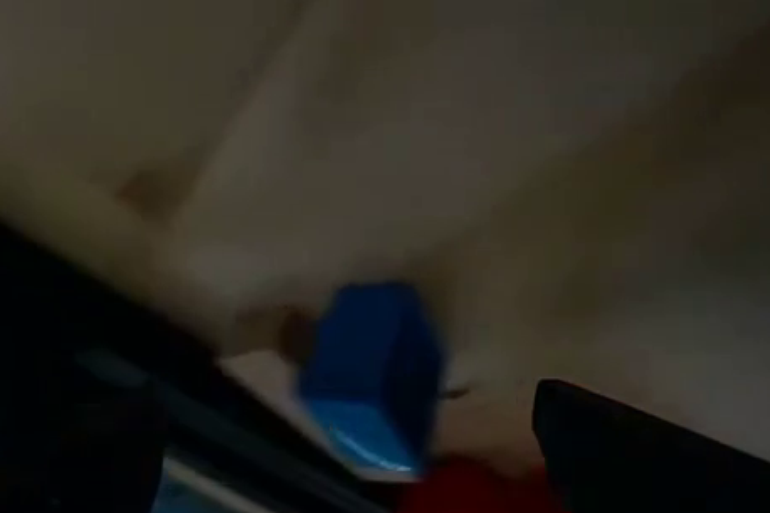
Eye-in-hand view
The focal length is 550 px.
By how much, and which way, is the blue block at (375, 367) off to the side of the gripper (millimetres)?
right 4mm
